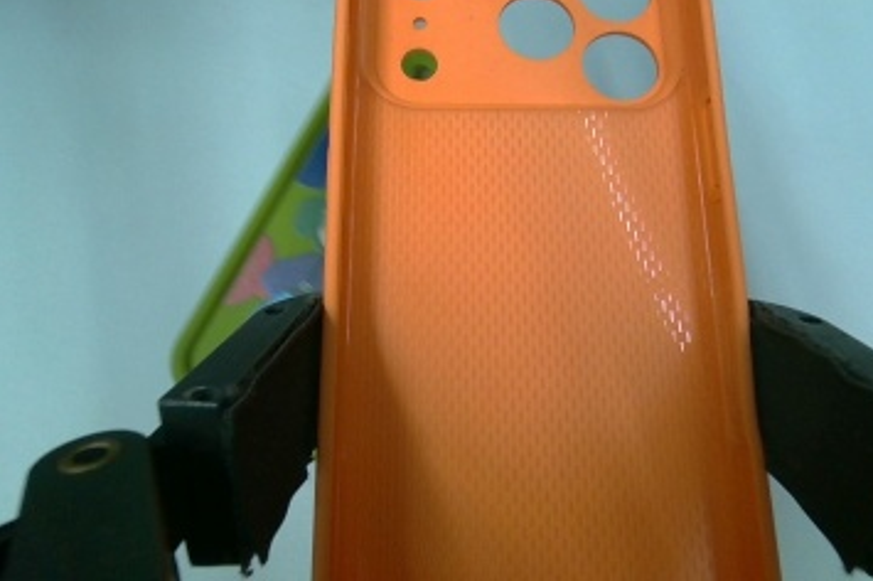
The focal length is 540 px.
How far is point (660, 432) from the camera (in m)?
0.091
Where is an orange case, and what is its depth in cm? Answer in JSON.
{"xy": [542, 454], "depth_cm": 9.0}
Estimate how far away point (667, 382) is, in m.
0.092
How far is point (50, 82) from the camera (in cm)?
20.6
